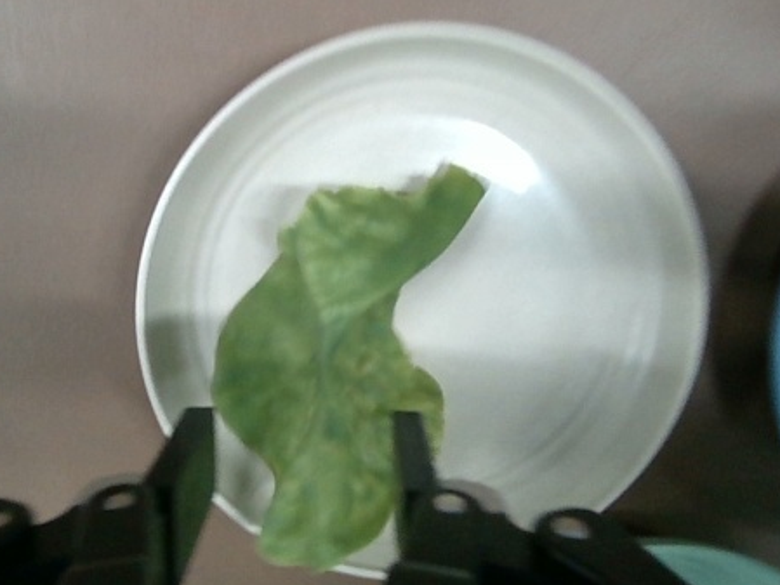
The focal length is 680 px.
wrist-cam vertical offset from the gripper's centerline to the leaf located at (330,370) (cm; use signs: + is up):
+1.4
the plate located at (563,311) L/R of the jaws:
right
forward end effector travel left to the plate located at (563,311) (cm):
8.9
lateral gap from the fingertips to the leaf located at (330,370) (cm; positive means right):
+0.6
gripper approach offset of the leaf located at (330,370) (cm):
3.2
